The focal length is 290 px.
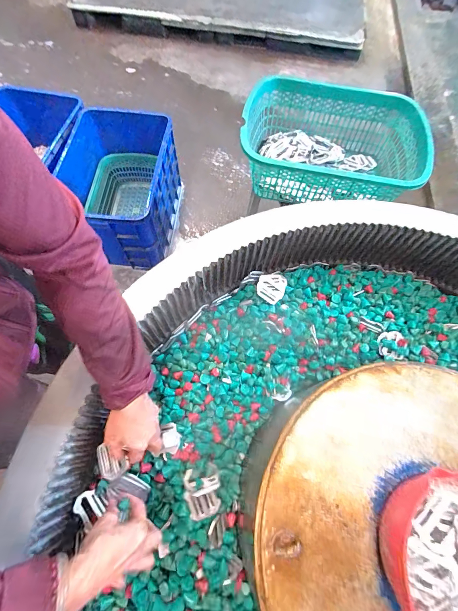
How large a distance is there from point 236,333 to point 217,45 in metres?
2.441

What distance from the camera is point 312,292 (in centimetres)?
62.8

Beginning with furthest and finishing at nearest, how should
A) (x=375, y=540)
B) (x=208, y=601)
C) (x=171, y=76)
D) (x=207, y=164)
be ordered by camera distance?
(x=171, y=76)
(x=207, y=164)
(x=208, y=601)
(x=375, y=540)

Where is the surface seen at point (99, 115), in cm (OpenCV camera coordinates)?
(-61.9, -90.6, 138.5)

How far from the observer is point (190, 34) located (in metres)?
2.099

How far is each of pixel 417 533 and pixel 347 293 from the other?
0.416m

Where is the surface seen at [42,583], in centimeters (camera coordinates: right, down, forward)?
(-17.4, 26.0, 27.1)

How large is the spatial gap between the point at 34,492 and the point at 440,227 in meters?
0.759

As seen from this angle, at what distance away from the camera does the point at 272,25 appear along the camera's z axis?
2.003 metres

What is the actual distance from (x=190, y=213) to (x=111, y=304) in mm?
1350

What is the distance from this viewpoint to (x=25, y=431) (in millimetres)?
380

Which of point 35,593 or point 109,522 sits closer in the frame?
point 35,593

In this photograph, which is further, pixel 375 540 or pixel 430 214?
pixel 430 214

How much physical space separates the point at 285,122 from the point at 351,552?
100.4 cm

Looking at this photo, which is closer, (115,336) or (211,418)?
(115,336)

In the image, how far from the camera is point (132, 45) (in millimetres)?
2073

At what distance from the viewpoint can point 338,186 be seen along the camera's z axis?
70.0 cm

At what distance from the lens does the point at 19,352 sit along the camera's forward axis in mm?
387

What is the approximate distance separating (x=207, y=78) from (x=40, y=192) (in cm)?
239.9

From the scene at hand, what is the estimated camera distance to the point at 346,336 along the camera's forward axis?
590mm

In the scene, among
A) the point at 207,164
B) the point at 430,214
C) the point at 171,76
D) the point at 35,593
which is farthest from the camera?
the point at 171,76

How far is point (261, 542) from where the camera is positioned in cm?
34.6

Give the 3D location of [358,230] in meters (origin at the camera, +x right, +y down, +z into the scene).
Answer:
(0.256, -0.147, 0.571)
